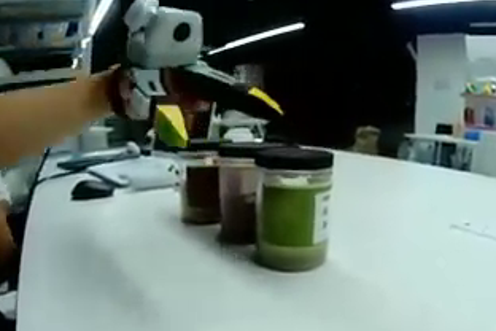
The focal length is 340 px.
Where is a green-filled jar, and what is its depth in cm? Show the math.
Pixel: (296, 182)
Opposite edges: (294, 148), (294, 269)
Apparent size = 269 - 148 = 121 px
Real size: about 12.4 cm
Distance from the camera = focal length * real size / apparent size = 340 * 12.4 / 121 = 34.8 cm
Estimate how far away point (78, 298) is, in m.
0.272
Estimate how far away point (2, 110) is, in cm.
29.2
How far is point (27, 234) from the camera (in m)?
0.417
